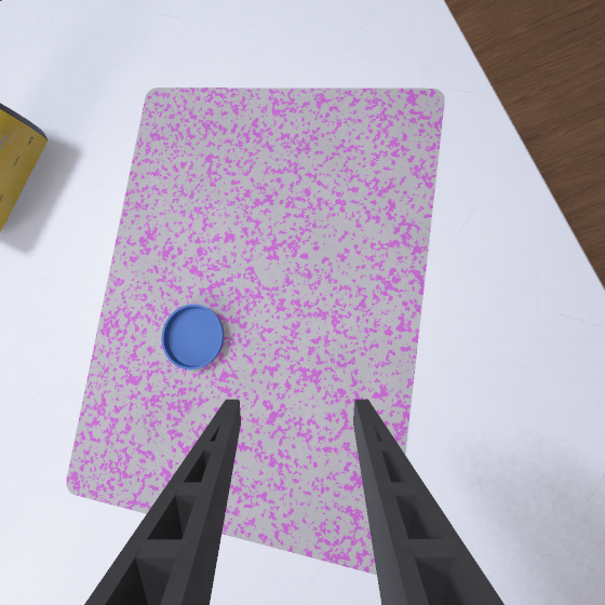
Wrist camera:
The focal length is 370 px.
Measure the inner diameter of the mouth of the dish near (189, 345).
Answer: around 0.049 meters
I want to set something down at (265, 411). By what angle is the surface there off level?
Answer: around 0°
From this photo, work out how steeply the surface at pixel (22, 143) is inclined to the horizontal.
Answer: around 90°
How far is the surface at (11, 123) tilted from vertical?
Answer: around 20°
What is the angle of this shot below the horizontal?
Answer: around 77°
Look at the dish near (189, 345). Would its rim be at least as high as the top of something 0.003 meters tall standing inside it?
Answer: yes
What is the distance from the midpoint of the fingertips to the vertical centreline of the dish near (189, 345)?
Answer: around 0.123 meters
